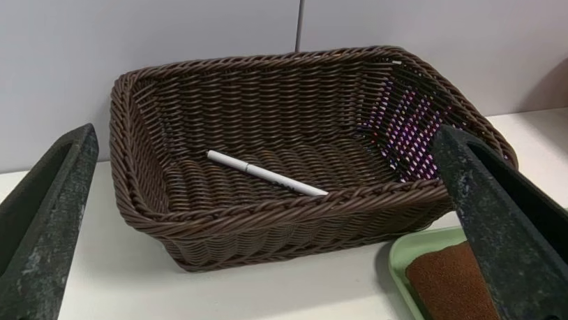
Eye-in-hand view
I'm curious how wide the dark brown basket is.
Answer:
About 0.190 m.
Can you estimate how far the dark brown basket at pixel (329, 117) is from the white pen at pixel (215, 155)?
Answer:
About 0.130 m.
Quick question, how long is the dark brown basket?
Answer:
About 0.298 m.
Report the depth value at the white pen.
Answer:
About 0.461 m.
